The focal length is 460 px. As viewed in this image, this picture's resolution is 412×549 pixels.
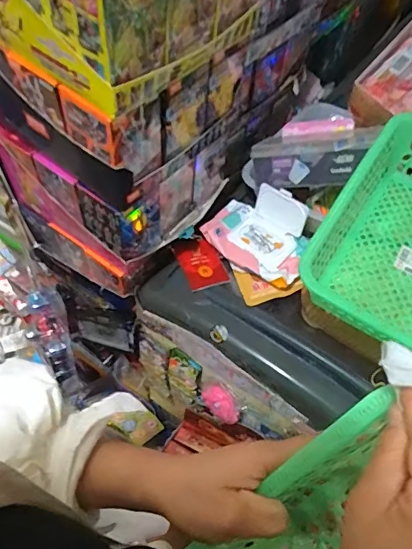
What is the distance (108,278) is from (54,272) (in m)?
0.12

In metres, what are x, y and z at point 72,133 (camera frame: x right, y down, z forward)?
(-0.138, -0.139, 0.511)

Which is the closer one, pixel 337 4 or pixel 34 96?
pixel 34 96

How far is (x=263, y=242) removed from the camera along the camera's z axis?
70.8 centimetres

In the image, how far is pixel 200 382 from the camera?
2.417 ft

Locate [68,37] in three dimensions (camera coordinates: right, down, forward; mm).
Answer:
(-117, -195, 435)

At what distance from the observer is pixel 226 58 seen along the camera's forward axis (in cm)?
56.3

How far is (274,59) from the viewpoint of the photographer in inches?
28.34

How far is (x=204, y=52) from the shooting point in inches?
20.23

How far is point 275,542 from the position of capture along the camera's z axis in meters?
0.33

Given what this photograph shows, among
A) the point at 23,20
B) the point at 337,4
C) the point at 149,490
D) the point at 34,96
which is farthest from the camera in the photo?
the point at 337,4

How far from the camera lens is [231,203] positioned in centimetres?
75.9

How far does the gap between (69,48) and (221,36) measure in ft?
0.56

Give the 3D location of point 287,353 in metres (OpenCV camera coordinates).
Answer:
(0.116, 0.116, 0.648)

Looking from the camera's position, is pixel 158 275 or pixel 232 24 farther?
pixel 158 275

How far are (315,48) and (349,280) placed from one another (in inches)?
19.30

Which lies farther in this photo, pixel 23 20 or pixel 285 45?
pixel 285 45

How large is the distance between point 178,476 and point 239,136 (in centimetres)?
59.7

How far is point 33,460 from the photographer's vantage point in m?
0.30

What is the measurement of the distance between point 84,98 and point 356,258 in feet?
1.17

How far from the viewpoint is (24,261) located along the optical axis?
0.97 metres

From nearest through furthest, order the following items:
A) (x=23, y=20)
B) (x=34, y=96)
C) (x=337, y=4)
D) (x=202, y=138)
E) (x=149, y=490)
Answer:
(x=149, y=490) < (x=23, y=20) < (x=34, y=96) < (x=202, y=138) < (x=337, y=4)

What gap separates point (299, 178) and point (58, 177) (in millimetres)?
329
